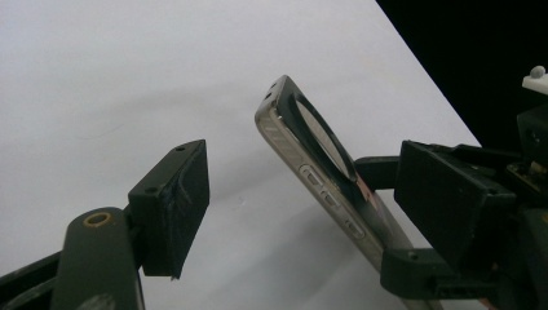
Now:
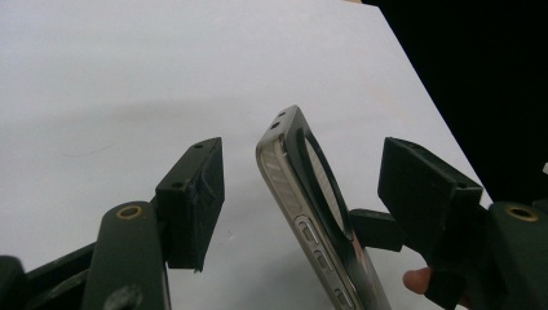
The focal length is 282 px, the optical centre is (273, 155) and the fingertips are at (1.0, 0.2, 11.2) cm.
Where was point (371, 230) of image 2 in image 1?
[377, 174]
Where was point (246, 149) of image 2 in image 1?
[247, 120]
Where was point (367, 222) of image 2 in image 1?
[372, 168]
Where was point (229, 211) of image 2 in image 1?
[238, 180]
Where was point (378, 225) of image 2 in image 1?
[382, 167]
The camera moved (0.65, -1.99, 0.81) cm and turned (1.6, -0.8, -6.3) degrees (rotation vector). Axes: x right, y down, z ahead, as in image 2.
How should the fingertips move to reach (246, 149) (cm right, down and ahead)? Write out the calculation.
In image 1: (247, 120)
Lens distortion: small
Corrected for the turn = (247, 120) rotated by (-1.6, 0.8, 6.3) degrees = (255, 126)
Disparity in y = 126 - 149 = -23 px
Pixels from centre = 126 - 155 = -29 px
Depth = (focal length * move down - pixels from centre * move ahead) / disparity = (282 * (-1.99) - (-29) * 0.81) / (-23) = (-561.18 - (-23.49)) / (-23) = -537.69 / (-23) = 23.4 cm
Right of the camera = (x - centre x) * depth / focal length = (246 - 273) * 23.4 / 282 = -2.2 cm
Down from the camera = (y - centre y) * depth / focal length = (149 - 155) * 23.4 / 282 = -0.5 cm
From the fingertips = (right, down, depth) - fingertips = (-2.2, -0.5, 23.4) - (1.0, 0.2, 11.2) = (-3.2, -0.7, 12.2) cm
Would closing now pinch that exact spot? no
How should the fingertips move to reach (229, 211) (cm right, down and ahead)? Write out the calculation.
In image 1: (238, 180)
Lens distortion: small
Corrected for the turn = (238, 180) rotated by (-1.6, 0.8, 6.3) degrees = (239, 184)
Disparity in y = 184 - 211 = -27 px
Pixels from centre = 184 - 155 = 29 px
Depth = (focal length * move down - pixels from centre * move ahead) / disparity = (282 * (-1.99) - 29 * 0.81) / (-27) = (-561.18 - 23.49) / (-27) = -584.67 / (-27) = 21.7 cm
Right of the camera = (x - centre x) * depth / focal length = (229 - 273) * 21.7 / 282 = -3.4 cm
Down from the camera = (y - centre y) * depth / focal length = (211 - 155) * 21.7 / 282 = 4.3 cm
From the fingertips = (right, down, depth) - fingertips = (-3.4, 4.3, 21.7) - (1.0, 0.2, 11.2) = (-4.4, 4.1, 10.5) cm
Would closing now pinch that exact spot? no
